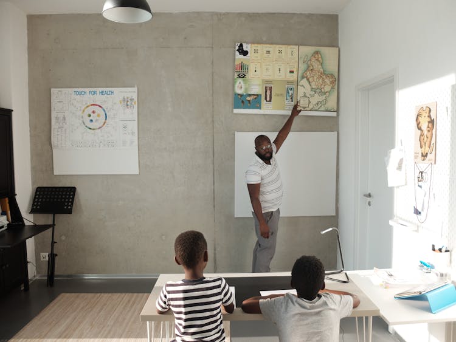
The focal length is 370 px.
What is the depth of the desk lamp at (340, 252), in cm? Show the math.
Endpoints: (328, 228), (339, 282)
Real size ≈ 35.9 cm
Size in the image = √((339 - 328)² + (282 - 228)²) = 55 px
Depth = focal length · real size / size in the image = 370 · 35.9 / 55 = 241.5 cm
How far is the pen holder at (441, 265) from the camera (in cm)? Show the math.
Endpoints: (447, 251), (447, 276)
Real size ≈ 14.8 cm
Size in the image = 276 - 251 = 25 px
Depth = focal length · real size / size in the image = 370 · 14.8 / 25 = 219.0 cm
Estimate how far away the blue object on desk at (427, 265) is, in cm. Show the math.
Endpoints: (419, 261), (434, 267)
Real size ≈ 11.1 cm
Size in the image = √((434 - 419)² + (267 - 261)²) = 16 px
Depth = focal length · real size / size in the image = 370 · 11.1 / 16 = 256.7 cm
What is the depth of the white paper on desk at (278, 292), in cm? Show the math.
Endpoints: (259, 293), (296, 292)
Real size ≈ 21.3 cm
Size in the image = √((296 - 259)² + (293 - 292)²) = 37 px
Depth = focal length · real size / size in the image = 370 · 21.3 / 37 = 213.0 cm
